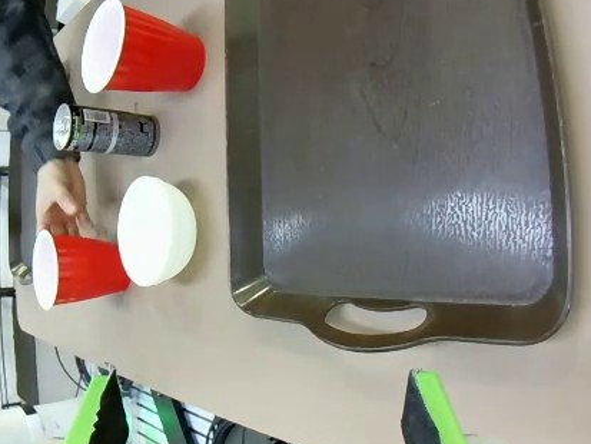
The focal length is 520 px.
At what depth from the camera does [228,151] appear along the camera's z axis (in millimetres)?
450

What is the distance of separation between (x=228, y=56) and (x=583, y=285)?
34.9 cm

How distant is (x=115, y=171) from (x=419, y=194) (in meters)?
0.470

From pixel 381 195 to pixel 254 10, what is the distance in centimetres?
22.8

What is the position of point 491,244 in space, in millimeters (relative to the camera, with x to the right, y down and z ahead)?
(122, 13, 306)

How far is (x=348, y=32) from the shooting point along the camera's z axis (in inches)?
15.25

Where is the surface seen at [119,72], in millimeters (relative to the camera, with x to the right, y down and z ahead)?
(-164, -143, 458)

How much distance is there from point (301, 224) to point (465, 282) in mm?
151

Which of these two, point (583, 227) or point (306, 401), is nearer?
point (583, 227)

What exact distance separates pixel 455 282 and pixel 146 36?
356mm

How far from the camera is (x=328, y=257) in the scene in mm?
399

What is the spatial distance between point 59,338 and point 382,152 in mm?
725

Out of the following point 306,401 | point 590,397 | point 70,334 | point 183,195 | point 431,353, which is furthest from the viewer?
point 70,334

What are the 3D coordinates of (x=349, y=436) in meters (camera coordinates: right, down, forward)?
(0.045, 0.167, 0.383)

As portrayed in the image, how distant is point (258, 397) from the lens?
0.460 meters

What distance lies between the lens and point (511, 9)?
29.3 centimetres

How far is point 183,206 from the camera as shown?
50.6 centimetres

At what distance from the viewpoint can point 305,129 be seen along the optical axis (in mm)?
418

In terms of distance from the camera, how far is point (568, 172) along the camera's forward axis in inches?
9.92

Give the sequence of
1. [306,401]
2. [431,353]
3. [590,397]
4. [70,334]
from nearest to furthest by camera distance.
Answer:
1. [590,397]
2. [431,353]
3. [306,401]
4. [70,334]

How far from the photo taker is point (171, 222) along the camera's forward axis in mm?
484

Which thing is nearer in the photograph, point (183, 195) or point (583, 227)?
point (583, 227)

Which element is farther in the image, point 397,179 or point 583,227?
point 397,179
